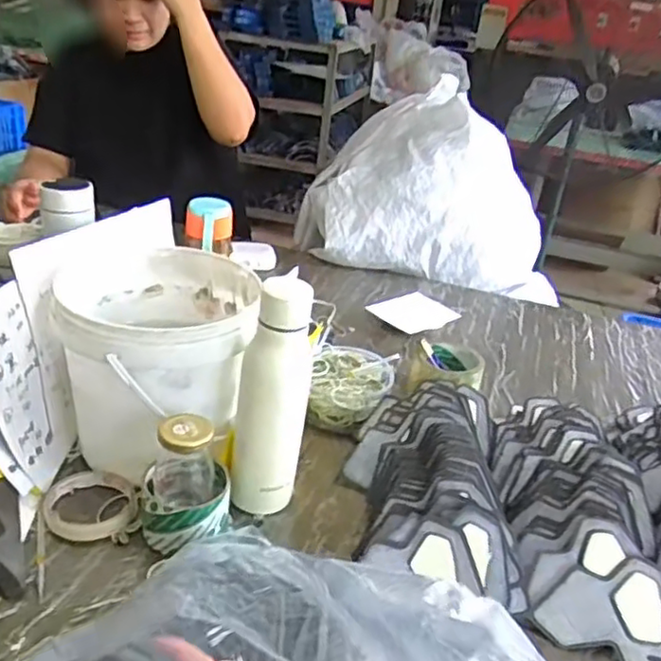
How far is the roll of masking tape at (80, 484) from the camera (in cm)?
64.9
